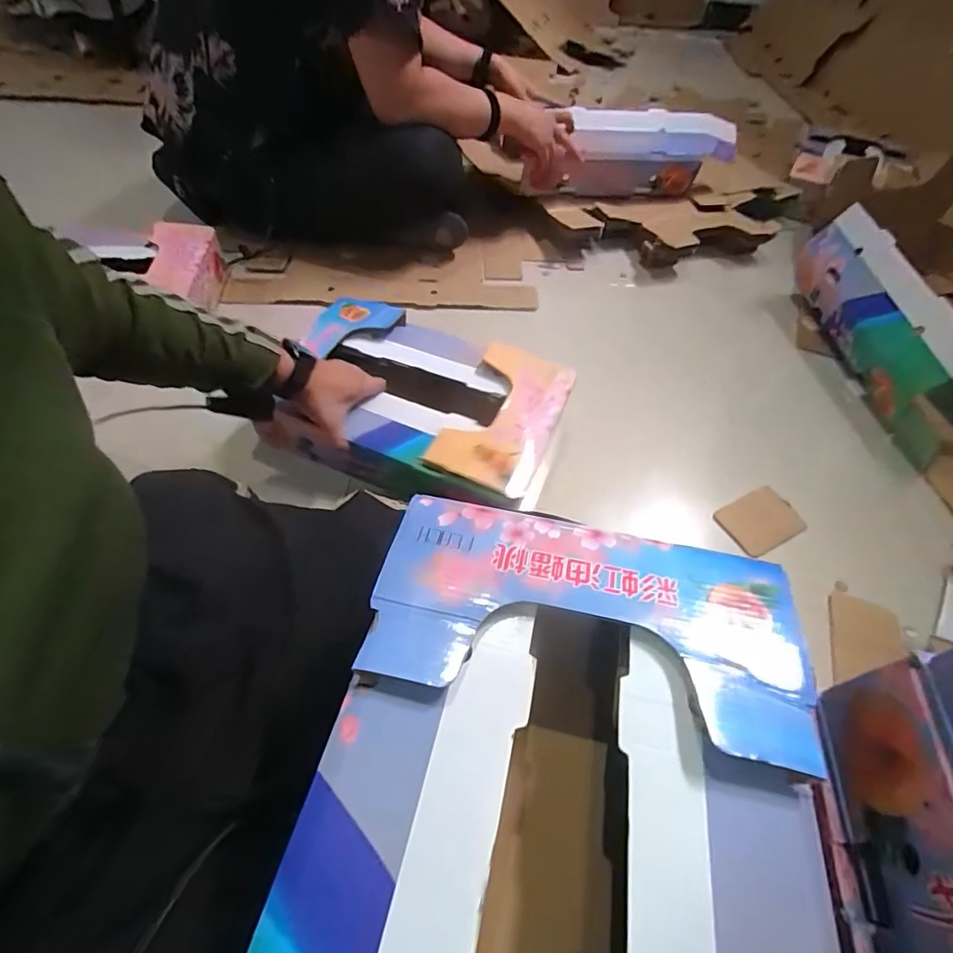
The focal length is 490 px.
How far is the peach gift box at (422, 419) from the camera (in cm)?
71.1
